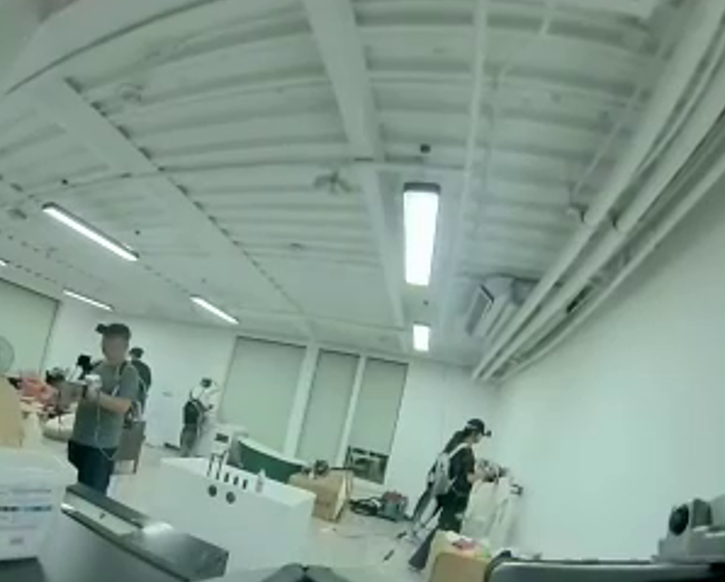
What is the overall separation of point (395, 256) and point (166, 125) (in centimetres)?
189.1

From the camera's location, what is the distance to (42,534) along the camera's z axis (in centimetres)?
20.4

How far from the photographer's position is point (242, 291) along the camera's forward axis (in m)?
4.493

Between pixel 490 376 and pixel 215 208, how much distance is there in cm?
371.2

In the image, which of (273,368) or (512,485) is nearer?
(512,485)

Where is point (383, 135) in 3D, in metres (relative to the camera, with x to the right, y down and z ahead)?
(0.129, -0.879, 2.118)

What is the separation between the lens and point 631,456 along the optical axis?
68.16 inches

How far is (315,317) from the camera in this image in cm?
447.2

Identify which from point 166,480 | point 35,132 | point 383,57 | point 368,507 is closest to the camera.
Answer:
point 383,57

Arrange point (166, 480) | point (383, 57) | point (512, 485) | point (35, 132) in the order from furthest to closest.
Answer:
point (512, 485), point (166, 480), point (35, 132), point (383, 57)

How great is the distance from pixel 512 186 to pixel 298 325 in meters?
3.011

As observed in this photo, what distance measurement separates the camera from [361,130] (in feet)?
5.991

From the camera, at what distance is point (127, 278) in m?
4.225

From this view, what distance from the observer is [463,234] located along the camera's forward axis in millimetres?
2838

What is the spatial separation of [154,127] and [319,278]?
2460 millimetres

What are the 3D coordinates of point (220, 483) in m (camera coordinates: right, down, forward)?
(-1.197, 1.615, 2.658)

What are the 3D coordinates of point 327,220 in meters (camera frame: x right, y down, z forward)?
(-0.280, -0.585, 3.091)

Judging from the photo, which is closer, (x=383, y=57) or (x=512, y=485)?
(x=383, y=57)

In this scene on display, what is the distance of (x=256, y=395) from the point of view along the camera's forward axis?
419.1 centimetres

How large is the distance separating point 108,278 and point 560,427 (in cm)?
531.8

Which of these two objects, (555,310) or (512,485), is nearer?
(555,310)

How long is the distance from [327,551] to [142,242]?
12.973 ft

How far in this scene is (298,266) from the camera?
4.091 meters
